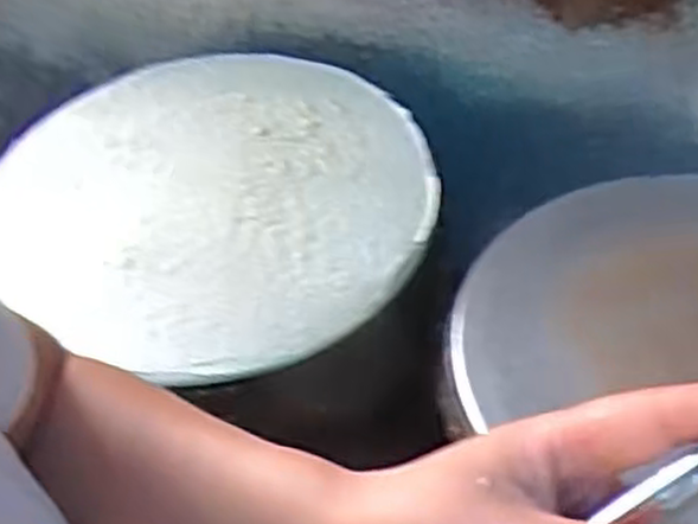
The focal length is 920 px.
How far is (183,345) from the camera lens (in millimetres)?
670

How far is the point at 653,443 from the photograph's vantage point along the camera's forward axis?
0.926 feet

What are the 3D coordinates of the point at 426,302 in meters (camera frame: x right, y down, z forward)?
(0.073, 0.039, 0.881)

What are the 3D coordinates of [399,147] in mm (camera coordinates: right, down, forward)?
(45, -100, 813)

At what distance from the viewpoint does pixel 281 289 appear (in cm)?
70.5

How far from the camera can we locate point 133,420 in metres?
0.381

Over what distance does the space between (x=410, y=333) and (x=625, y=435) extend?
618 millimetres

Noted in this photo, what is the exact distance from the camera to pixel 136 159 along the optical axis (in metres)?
0.811

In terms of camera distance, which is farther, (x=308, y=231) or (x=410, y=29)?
(x=410, y=29)

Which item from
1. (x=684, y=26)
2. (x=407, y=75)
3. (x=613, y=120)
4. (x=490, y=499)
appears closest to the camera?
(x=490, y=499)

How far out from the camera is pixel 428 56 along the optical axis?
100.4cm

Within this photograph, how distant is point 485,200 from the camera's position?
1066mm

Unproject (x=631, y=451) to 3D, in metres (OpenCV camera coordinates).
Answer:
(0.086, 0.058, 0.284)

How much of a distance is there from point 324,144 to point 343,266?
0.513ft

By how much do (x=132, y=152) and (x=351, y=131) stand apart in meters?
0.197

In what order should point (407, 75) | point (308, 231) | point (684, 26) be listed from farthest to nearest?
point (407, 75)
point (684, 26)
point (308, 231)

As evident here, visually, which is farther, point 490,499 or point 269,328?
point 269,328

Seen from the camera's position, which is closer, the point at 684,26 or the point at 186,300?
the point at 186,300

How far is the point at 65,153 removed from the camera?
850mm

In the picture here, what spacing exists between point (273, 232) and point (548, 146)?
37.8 centimetres

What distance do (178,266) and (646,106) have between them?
486 mm

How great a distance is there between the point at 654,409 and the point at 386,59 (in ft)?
2.626

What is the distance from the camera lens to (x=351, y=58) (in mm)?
1031
